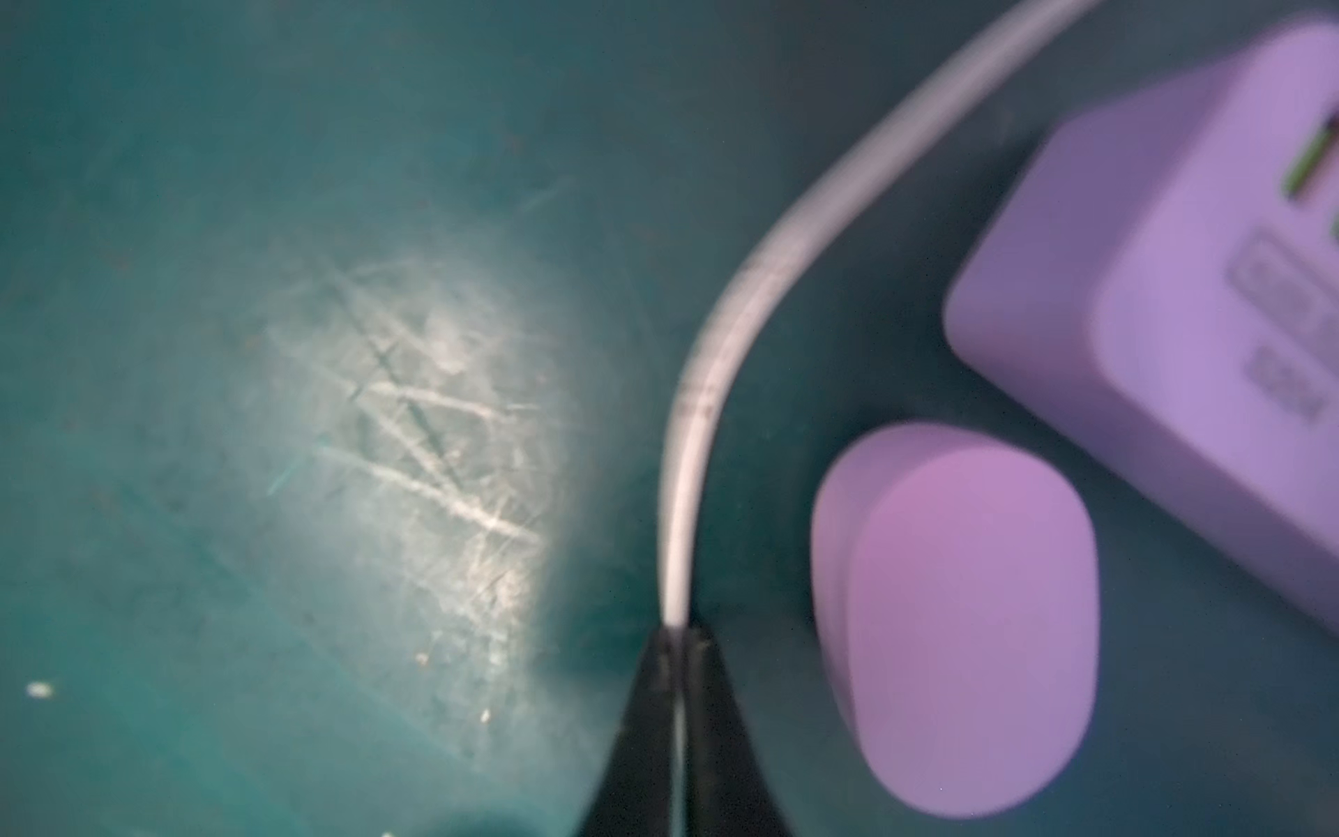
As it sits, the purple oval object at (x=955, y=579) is 27 millimeters tall.
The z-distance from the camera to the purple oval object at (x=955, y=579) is 71 millimeters.
